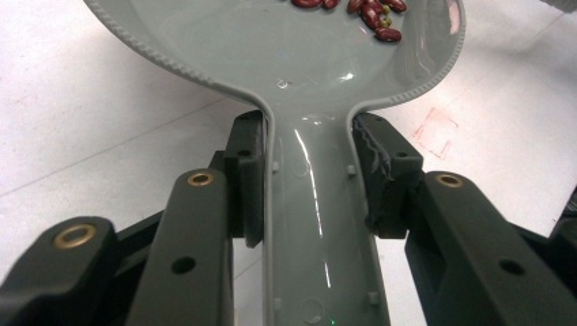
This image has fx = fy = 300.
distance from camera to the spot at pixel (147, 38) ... 10.2 cm.
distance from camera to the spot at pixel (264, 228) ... 8.3 cm.
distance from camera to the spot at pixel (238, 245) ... 14.4 cm.
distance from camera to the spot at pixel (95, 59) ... 17.8 cm.
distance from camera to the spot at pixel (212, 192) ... 7.2 cm.
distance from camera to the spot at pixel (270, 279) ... 7.6 cm.
